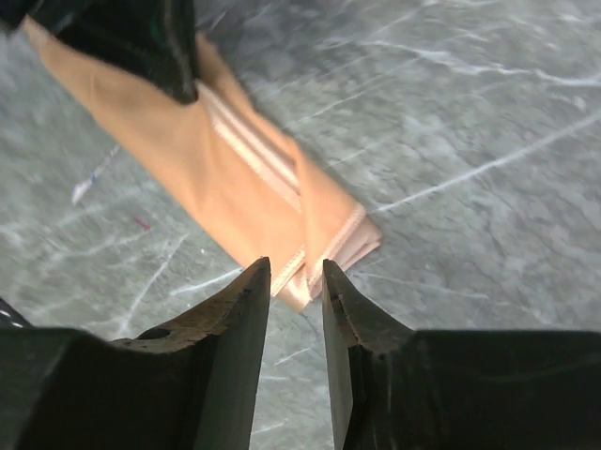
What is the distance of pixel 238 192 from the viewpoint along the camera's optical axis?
234mm

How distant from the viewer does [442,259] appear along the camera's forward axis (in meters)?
0.249

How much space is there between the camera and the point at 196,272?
0.877 ft

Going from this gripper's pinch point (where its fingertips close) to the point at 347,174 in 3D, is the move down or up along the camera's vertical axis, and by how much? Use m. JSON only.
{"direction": "up", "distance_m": 0.050}

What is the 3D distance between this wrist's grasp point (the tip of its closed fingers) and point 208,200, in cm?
11.0

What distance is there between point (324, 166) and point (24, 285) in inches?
9.82

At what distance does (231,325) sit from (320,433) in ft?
0.811

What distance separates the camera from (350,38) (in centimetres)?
22.8

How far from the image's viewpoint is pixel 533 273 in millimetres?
245

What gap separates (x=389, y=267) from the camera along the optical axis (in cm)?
25.3

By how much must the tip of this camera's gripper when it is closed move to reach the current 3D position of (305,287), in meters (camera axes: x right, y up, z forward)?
(0.004, -0.021, 0.078)

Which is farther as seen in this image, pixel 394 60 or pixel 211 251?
pixel 211 251

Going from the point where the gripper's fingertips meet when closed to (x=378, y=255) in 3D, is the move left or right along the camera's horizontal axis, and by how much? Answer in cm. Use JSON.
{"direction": "right", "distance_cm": 5.4}

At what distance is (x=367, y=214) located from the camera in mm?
247

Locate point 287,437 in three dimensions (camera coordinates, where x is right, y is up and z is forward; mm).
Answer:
(-16, -168, 287)

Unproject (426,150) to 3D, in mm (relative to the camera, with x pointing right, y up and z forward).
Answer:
(76, 47, 236)

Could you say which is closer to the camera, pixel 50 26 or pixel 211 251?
pixel 50 26

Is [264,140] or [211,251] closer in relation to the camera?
[264,140]

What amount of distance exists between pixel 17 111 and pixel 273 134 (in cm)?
18.7

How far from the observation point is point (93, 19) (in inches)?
6.71

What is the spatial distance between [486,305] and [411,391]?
0.250 metres

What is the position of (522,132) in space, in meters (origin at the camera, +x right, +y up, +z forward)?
(0.134, 0.057, 0.229)

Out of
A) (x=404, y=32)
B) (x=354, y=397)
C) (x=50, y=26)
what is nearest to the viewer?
(x=354, y=397)

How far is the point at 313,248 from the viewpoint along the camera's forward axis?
0.722ft

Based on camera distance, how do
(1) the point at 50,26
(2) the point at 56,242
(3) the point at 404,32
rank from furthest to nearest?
1. (2) the point at 56,242
2. (3) the point at 404,32
3. (1) the point at 50,26

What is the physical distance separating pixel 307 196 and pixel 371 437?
0.574 ft

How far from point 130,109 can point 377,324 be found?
21.7 centimetres
